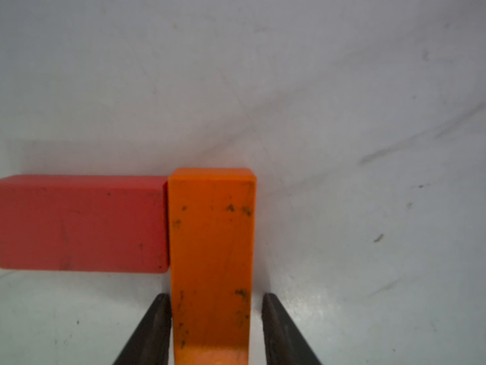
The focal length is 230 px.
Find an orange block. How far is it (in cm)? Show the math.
Position in the image: (211, 253)
Endpoints: (170, 272), (252, 272)
Size in pixels = 252 - 170 = 82 px
True size ~ 2.7 cm
Depth = focal length * true size / size in pixels = 230 * 2.7 / 82 = 7.6 cm
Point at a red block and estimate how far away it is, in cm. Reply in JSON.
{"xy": [78, 223], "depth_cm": 7.0}
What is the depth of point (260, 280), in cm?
9.0
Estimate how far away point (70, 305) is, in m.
0.10
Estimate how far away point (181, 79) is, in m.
0.07
